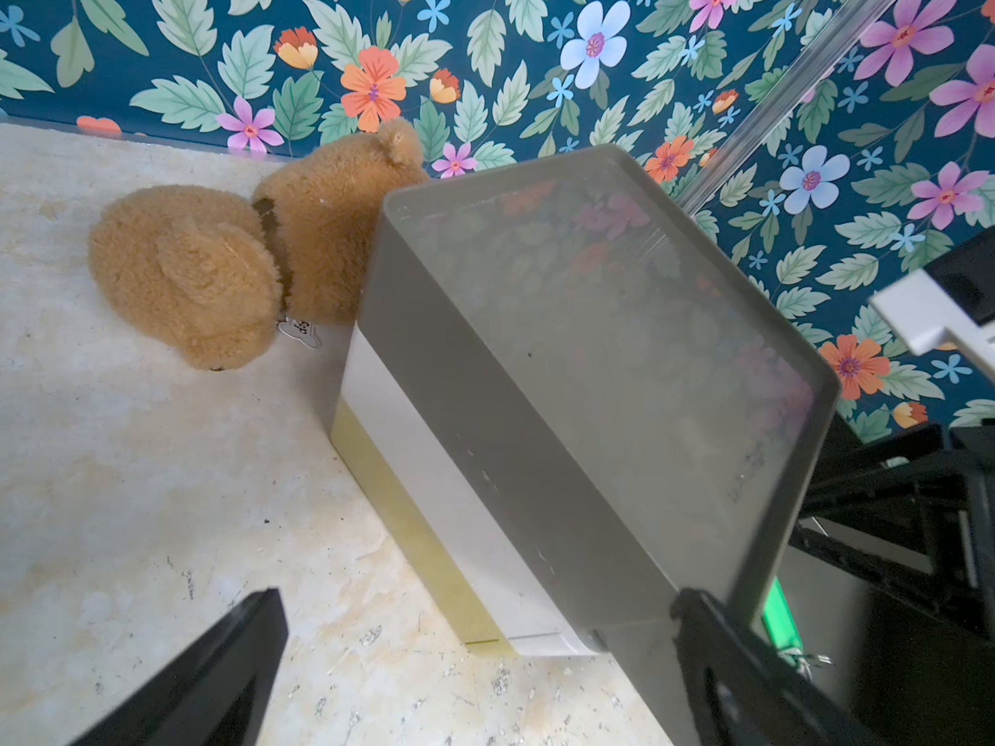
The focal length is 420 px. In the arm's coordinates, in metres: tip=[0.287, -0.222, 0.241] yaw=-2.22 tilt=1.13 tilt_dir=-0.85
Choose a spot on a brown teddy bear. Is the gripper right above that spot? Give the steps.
Brown teddy bear: at (196, 262)
Going straight down, the gripper lands at: (347, 665)
Gap right in the picture: about -0.133 m
Gap up in the picture: about 0.173 m
Picture right, in the arm's axes = (cos(yaw), sin(yaw)) = (cos(-2.22), sin(-2.22)) = (-0.605, -0.797)
Picture up, in the arm's axes = (-sin(yaw), cos(yaw)) = (0.797, -0.605)
Move = gap right * picture right + gap up * picture up = -0.133 * (-0.605, -0.797) + 0.173 * (0.797, -0.605) = (0.218, 0.001) m
New position = tip + move = (0.287, -0.222) + (0.218, 0.001) = (0.505, -0.221) m
Distance to move = sqrt(0.218^2 + 0.001^2) = 0.218 m
Lined up (within 0.02 m)? 0.218 >= 0.02, so no
